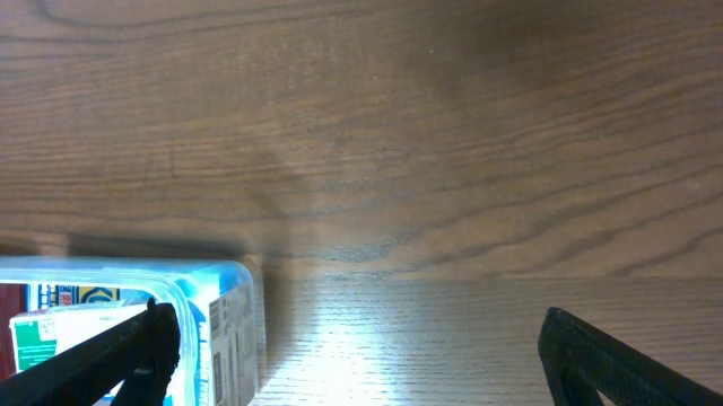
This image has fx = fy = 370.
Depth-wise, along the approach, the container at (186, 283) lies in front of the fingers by 4 inches.
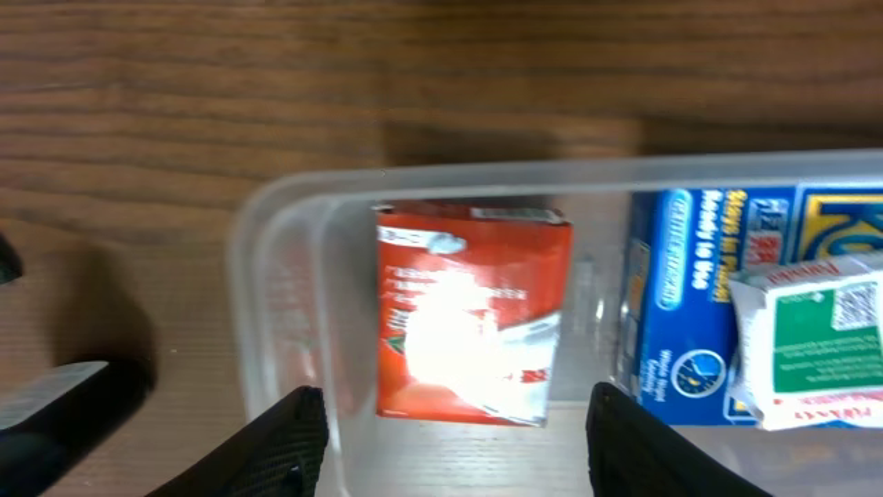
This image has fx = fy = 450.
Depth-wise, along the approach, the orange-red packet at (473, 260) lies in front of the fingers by 3 inches.
